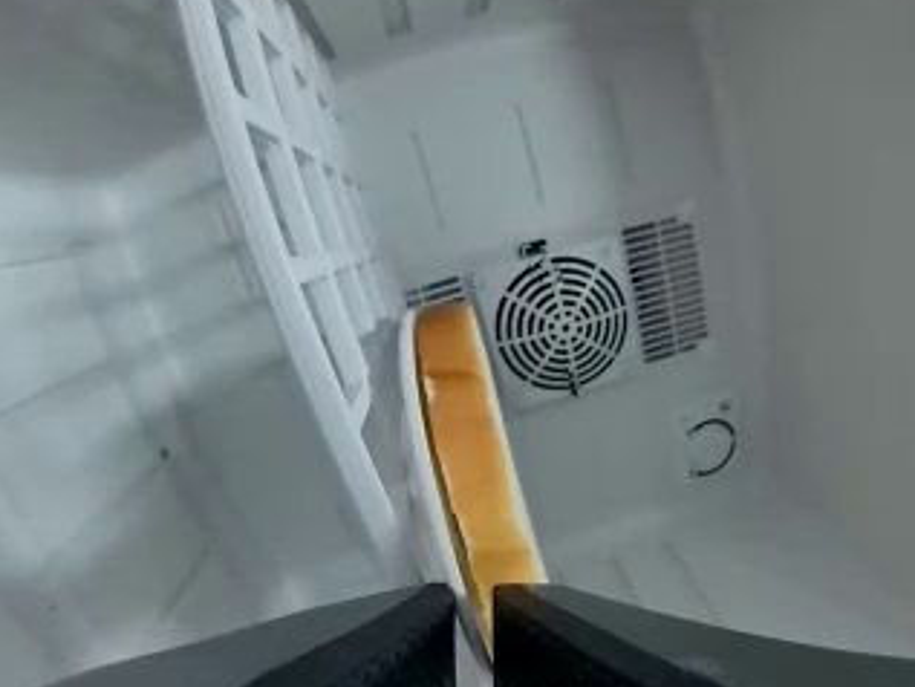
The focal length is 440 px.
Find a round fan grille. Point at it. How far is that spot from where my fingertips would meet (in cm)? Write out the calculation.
Where the fingertips would meet: pixel (493, 575), depth ≈ 11.0 cm
Round fan grille: pixel (558, 327), depth ≈ 24.7 cm
Ahead = object depth - fingertip depth = 24.7 - 11.0 = 13.7 cm
Right of the fingertips ≈ 4.7 cm
Down from the fingertips ≈ -8.1 cm
Total distance = √(ahead² + right² + down²) = √(13.7² + 4.7² + (-8.1)²) = 16.6 cm
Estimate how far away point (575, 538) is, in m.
0.306
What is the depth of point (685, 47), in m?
0.206
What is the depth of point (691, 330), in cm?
26.3
